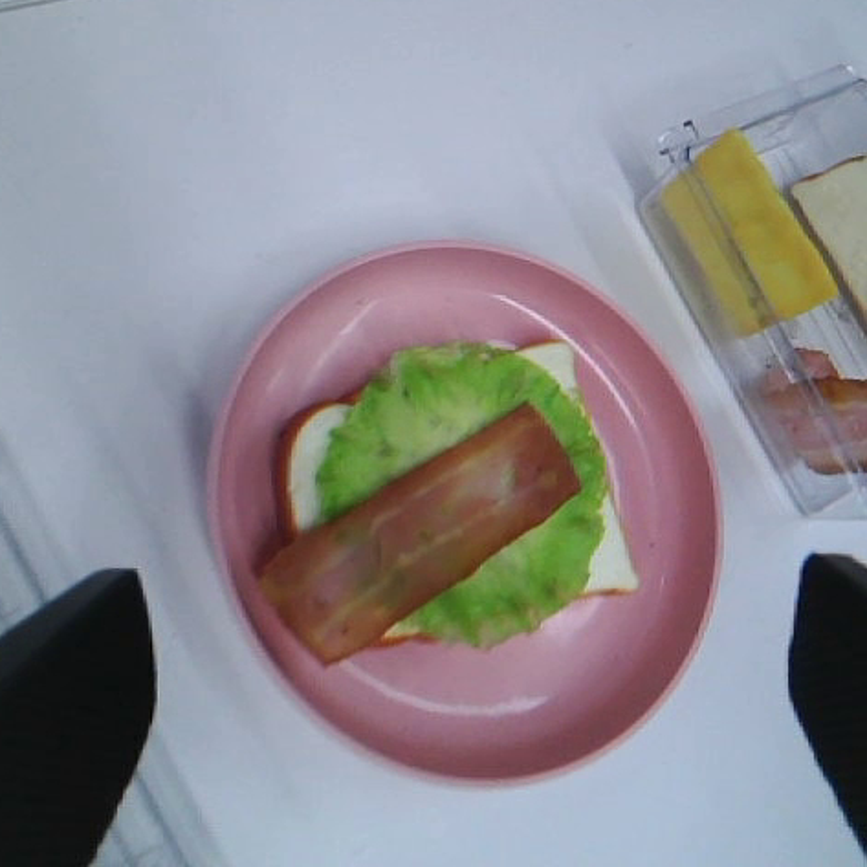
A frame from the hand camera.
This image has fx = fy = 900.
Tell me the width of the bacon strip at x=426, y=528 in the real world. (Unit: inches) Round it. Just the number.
2

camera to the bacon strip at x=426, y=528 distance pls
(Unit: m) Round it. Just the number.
0.33

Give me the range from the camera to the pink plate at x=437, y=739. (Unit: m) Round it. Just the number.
0.34

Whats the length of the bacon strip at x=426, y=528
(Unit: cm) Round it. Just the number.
12

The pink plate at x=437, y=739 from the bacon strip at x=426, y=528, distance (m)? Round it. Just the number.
0.08

